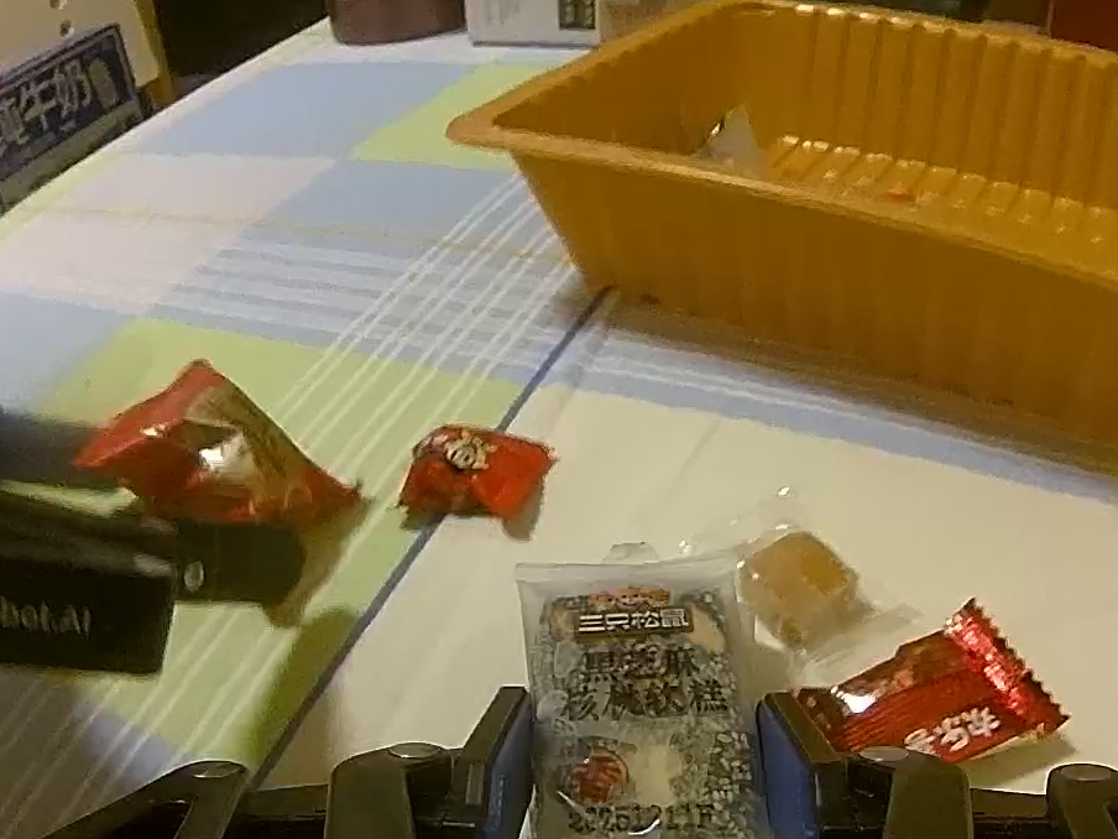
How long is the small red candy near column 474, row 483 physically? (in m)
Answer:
0.037
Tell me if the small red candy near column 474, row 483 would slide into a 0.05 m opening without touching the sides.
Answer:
Yep
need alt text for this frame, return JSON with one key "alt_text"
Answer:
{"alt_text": "Wrist camera view of individually wrapped snacks on a checked tablecloth beside an orange plastic tray"}
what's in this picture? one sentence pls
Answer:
Robot grippers are working among small wrapped snacks on a blue, green and white checked tablecloth, with a ribbed orange plastic tray behind them.
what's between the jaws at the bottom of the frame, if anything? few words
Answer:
a clear snack packet with Chinese text
